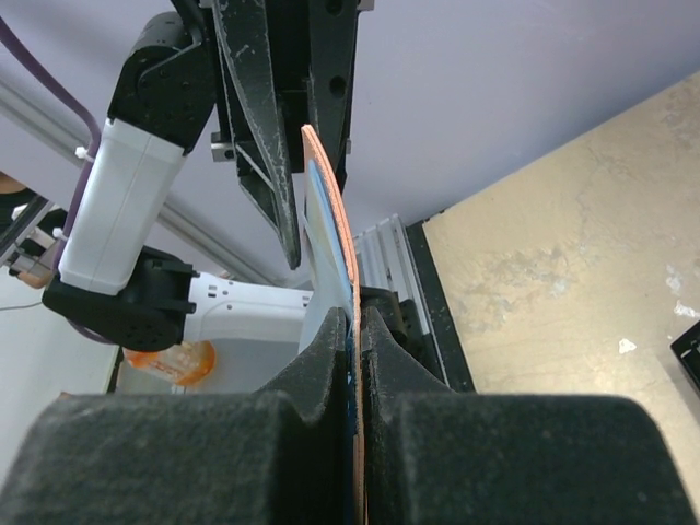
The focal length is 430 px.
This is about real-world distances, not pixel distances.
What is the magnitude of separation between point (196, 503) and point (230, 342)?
911 mm

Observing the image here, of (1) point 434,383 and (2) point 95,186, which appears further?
(2) point 95,186

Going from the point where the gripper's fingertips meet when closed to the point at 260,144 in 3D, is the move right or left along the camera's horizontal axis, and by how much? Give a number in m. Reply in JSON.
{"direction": "left", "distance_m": 0.042}

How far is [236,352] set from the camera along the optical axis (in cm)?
86.6

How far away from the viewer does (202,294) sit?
1.491 ft

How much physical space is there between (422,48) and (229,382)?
671 millimetres

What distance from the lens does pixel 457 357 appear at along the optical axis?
0.593 metres

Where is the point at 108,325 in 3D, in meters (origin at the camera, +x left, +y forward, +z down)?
(0.237, 0.406, 0.054)

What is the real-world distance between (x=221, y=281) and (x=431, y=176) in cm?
42.5

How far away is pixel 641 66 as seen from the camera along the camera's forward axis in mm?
624

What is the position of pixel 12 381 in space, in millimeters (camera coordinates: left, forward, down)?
(1822, 2240, 596)

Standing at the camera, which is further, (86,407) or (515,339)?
(515,339)

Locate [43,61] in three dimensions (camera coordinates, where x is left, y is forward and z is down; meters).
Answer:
(0.403, 0.544, -0.265)

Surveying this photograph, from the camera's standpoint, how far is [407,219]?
0.818 metres

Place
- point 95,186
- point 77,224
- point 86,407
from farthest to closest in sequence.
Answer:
point 77,224 → point 95,186 → point 86,407

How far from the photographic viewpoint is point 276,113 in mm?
190

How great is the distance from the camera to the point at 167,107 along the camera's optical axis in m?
0.285

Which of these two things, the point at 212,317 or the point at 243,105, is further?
the point at 212,317

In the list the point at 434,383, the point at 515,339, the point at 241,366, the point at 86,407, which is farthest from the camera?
the point at 241,366

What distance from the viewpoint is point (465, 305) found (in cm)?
63.0

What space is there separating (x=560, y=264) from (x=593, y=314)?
0.086 metres

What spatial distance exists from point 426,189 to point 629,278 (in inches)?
14.14

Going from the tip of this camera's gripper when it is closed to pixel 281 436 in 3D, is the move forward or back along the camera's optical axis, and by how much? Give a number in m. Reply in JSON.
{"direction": "back", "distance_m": 0.112}

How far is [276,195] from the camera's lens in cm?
19.4

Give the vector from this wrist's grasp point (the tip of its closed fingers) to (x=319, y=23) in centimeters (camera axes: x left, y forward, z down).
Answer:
(1.5, 3.5, -12.2)

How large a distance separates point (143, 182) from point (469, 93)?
1.611ft

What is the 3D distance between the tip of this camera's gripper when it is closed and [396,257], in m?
0.614
